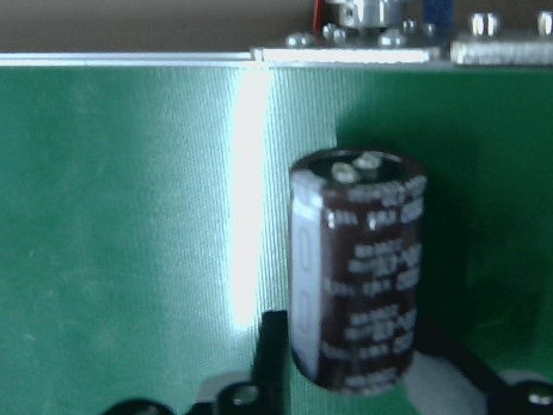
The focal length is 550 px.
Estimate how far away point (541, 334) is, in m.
0.14
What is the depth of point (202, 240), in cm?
16.7
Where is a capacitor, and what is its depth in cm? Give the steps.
Location: (356, 199)
Opposite edges: (356, 394), (358, 150)
Apparent size = sqrt((358 - 356)**2 + (394 - 150)**2) = 244 px
Real size ~ 5.6 cm
Depth = focal length * real size / apparent size = 550 * 5.6 / 244 = 12.6 cm
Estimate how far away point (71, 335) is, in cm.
19.6
